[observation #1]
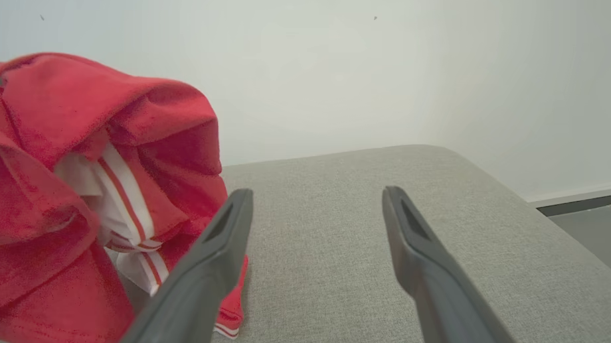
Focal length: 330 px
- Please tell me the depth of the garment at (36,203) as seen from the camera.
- 16.7 centimetres
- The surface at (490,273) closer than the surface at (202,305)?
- No
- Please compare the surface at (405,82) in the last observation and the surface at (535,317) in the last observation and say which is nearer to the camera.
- The surface at (535,317) in the last observation
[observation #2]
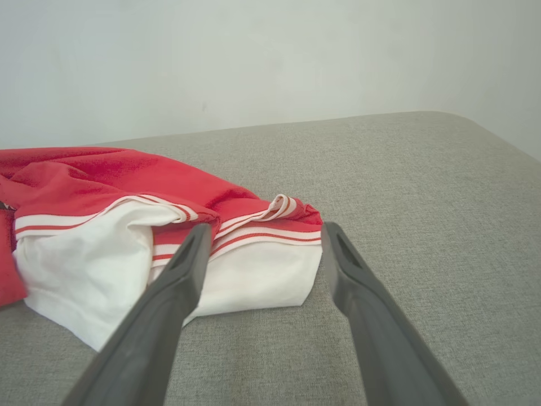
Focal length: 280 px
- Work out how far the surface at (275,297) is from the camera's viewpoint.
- 18.1 centimetres
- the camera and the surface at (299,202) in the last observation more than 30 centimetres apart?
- No
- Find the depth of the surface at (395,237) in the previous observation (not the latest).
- 9.1 centimetres
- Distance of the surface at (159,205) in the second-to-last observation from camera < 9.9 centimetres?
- No
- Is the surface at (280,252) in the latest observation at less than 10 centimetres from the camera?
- No
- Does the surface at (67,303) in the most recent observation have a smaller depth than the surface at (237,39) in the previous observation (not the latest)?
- Yes
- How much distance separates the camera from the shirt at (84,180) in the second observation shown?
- 24.1 centimetres
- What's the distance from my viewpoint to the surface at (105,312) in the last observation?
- 17.1 centimetres
